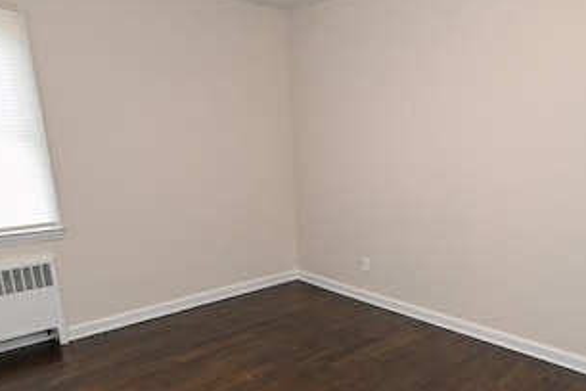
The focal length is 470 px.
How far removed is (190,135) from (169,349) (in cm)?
169

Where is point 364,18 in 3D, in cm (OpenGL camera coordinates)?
(60, 134, -372)

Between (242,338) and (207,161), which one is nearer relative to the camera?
(242,338)

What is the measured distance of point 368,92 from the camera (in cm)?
377

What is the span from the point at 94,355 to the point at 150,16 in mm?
2411

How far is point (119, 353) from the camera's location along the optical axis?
333 cm

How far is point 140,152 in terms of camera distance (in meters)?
3.84

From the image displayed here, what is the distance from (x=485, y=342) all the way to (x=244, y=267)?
2.32 m

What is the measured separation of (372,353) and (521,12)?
7.61 ft

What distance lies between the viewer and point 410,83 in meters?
3.41

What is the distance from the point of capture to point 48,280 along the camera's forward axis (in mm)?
3513

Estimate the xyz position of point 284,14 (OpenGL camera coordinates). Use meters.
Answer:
(-0.01, 1.57, -4.45)

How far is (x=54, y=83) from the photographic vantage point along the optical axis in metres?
3.51

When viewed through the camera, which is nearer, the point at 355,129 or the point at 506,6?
the point at 506,6

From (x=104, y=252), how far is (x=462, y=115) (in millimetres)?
2761

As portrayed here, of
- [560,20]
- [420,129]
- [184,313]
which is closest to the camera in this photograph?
[560,20]

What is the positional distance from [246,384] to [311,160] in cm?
226

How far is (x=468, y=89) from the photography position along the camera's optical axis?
9.91 feet

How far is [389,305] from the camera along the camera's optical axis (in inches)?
149

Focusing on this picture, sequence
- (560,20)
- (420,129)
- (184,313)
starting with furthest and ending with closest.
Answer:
(184,313), (420,129), (560,20)

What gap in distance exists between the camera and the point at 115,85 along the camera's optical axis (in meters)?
3.72

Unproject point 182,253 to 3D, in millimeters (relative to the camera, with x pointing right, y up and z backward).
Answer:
(-857, -511, -4105)

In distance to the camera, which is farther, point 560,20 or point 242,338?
point 242,338
